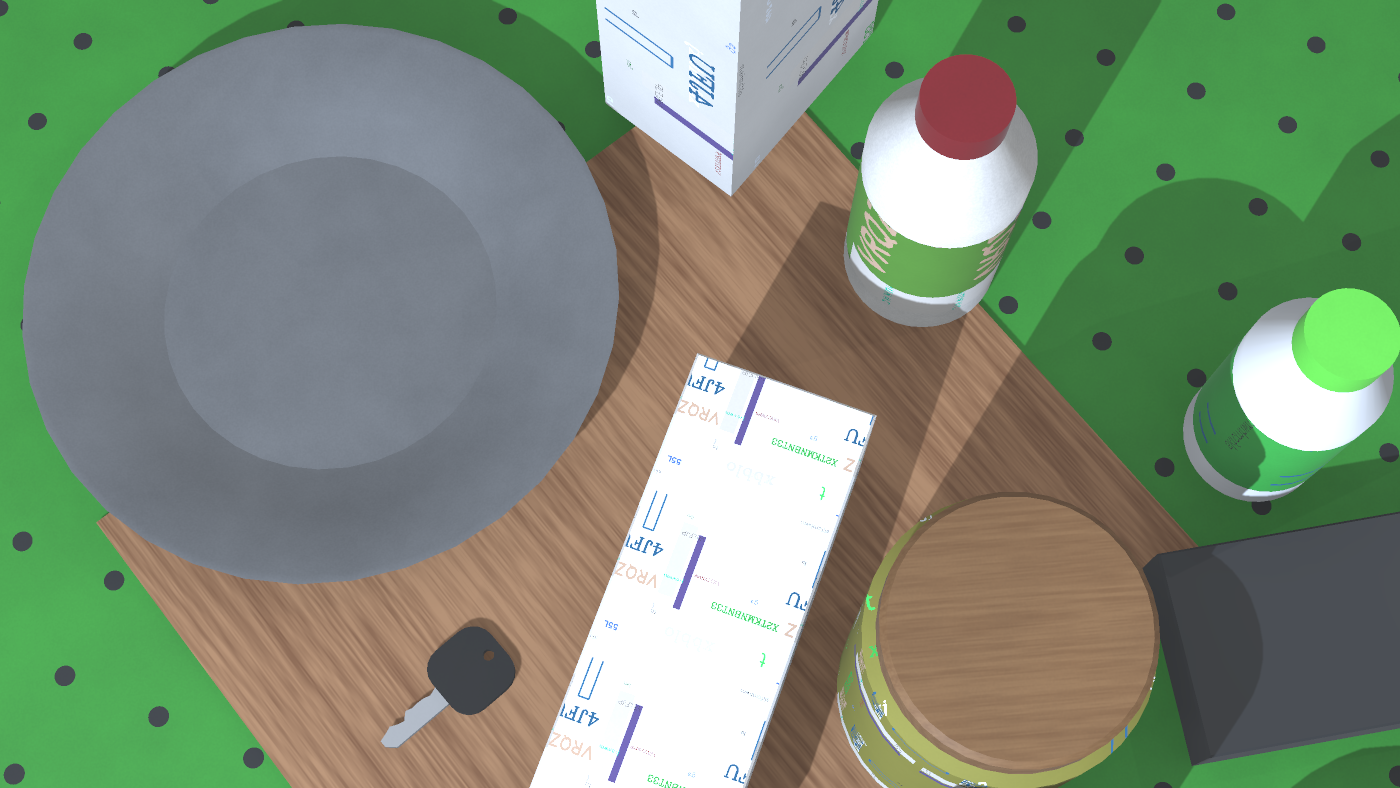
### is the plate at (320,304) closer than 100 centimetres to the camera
yes

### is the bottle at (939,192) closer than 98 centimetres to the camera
yes

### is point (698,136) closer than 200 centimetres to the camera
yes

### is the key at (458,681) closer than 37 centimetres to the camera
no

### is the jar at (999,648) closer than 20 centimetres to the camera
no

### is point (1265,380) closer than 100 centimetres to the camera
yes

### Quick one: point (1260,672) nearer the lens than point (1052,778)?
no

